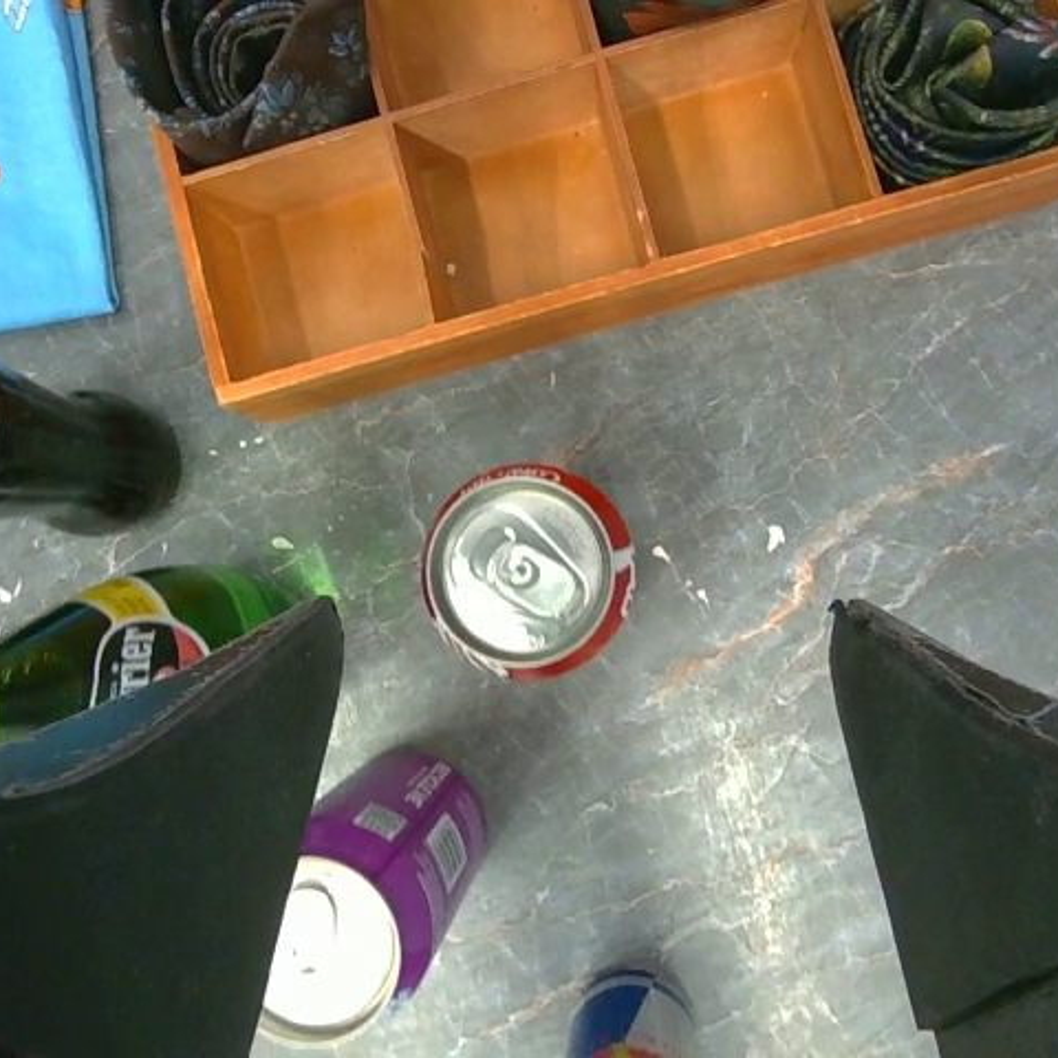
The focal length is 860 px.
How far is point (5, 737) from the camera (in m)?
0.201
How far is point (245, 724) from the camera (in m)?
0.109
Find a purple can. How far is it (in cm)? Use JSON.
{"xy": [395, 838], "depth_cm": 26.4}
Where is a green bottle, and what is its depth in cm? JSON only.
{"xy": [135, 629], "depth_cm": 24.4}
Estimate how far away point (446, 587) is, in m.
0.249
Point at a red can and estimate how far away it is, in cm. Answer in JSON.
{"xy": [527, 563], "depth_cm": 24.5}
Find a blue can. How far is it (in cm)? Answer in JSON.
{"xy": [633, 1015], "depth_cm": 31.0}
